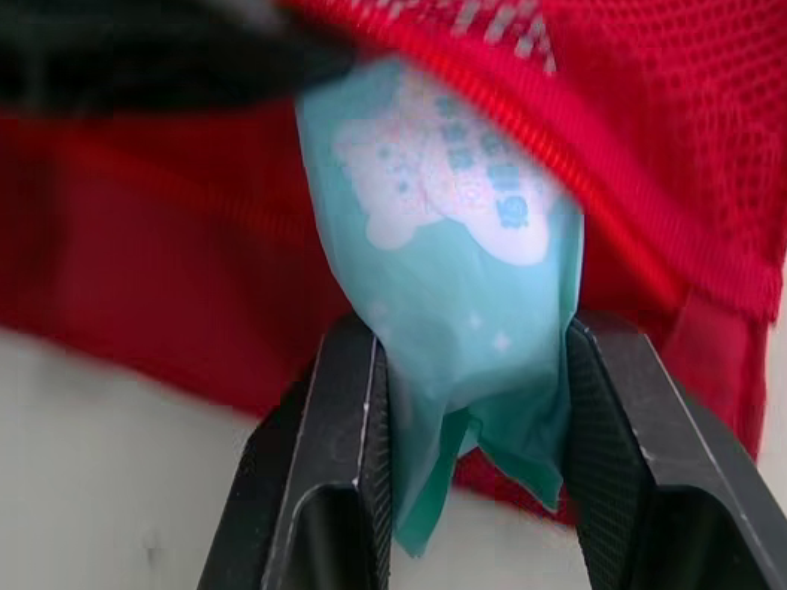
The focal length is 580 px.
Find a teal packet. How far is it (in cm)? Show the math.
Location: (444, 212)
Edges: (411, 67), (515, 480)
Span in pixels = √((515 - 411)² + (480 - 67)²) = 426 px
True span ≈ 5.8 cm
Depth = focal length × true span / span in pixels = 580 × 5.8 / 426 = 7.9 cm
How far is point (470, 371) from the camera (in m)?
0.07
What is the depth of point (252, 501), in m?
0.06
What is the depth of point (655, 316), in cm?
9.9
